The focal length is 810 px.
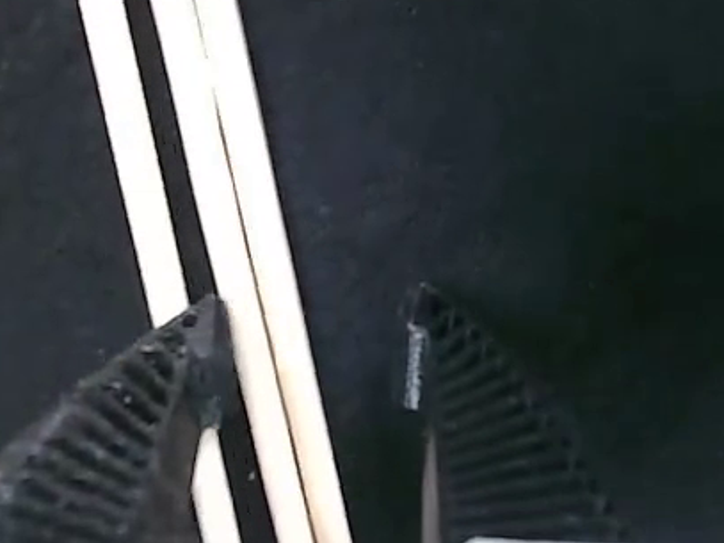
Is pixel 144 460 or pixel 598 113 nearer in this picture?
pixel 144 460

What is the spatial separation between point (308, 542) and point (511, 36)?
8.8 cm

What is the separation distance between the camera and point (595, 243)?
0.135 meters

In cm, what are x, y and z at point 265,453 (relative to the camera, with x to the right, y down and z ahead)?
(-1.6, 2.9, 13.3)

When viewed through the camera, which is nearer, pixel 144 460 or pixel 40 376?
pixel 144 460

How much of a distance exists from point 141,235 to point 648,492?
0.098 m

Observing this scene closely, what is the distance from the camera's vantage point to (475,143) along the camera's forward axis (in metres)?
0.127

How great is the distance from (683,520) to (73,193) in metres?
0.119

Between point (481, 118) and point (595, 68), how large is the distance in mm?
19

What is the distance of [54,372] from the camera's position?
0.122m

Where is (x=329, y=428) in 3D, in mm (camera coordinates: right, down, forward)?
(-5, 26, 134)

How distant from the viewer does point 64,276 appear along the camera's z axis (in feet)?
0.388

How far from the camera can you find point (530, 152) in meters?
0.129

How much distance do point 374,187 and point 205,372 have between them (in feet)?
0.126

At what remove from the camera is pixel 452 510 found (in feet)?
0.296

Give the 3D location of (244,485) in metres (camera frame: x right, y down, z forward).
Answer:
(-0.019, 0.035, 0.134)

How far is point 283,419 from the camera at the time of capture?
0.434 ft

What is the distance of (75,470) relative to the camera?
91 mm

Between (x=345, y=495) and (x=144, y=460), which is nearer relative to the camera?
(x=144, y=460)

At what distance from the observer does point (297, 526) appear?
0.137 m

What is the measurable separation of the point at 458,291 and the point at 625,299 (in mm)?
29
